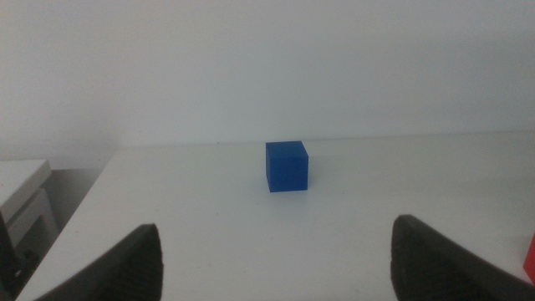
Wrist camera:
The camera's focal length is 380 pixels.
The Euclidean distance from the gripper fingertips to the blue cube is 37.0cm.
